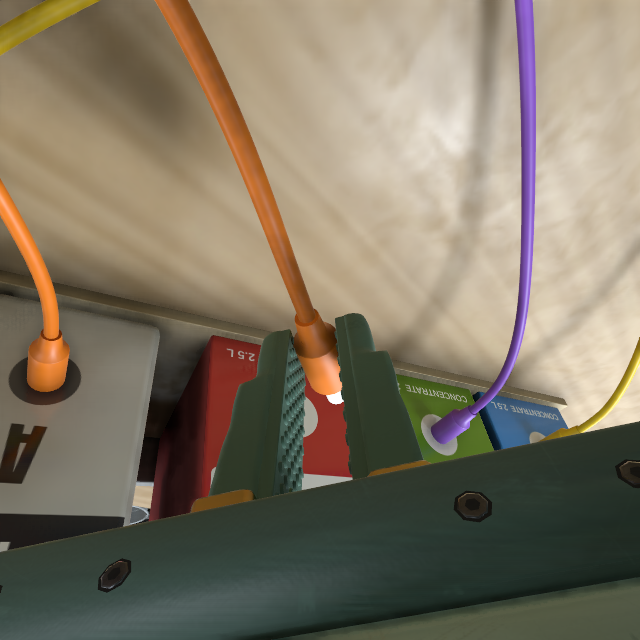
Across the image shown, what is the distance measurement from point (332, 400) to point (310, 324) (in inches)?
1.88

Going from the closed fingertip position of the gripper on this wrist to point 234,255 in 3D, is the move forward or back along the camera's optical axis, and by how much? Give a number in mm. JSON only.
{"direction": "forward", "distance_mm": 88}

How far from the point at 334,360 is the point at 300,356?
0.039 ft

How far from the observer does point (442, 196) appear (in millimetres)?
227

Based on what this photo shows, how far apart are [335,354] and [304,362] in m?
0.011

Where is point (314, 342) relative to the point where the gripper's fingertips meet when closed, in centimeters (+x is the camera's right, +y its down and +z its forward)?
(-0.2, -0.2, -1.4)

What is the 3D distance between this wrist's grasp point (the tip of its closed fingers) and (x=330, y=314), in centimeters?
13.7

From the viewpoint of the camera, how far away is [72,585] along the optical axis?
6.0cm

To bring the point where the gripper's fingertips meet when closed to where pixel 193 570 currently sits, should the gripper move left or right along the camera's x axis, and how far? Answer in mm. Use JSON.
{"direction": "left", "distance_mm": 17}

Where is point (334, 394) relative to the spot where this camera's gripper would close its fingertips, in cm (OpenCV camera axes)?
(0.6, 2.0, 1.3)

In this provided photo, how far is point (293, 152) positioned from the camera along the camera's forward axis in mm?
198

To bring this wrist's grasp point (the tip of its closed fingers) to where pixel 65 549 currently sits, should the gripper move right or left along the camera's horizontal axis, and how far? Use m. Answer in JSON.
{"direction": "left", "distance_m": 0.040}

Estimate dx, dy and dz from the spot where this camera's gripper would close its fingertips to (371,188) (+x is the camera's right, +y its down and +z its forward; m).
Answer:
(0.027, -0.077, 0.066)

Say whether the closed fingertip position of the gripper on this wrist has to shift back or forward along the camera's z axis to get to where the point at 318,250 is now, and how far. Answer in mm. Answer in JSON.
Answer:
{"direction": "forward", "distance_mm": 93}

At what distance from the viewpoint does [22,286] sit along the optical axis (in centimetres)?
22.9

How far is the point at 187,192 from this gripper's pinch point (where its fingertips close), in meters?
0.111

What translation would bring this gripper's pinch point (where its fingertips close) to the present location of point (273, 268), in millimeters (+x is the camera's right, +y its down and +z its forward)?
(-27, -40, 99)

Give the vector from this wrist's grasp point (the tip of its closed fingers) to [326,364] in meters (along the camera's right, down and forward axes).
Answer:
(0.002, 0.006, -0.009)

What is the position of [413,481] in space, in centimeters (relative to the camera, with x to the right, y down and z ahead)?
(1.3, 2.3, 6.1)

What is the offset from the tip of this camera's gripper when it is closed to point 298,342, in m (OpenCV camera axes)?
(-0.007, -0.002, -0.010)
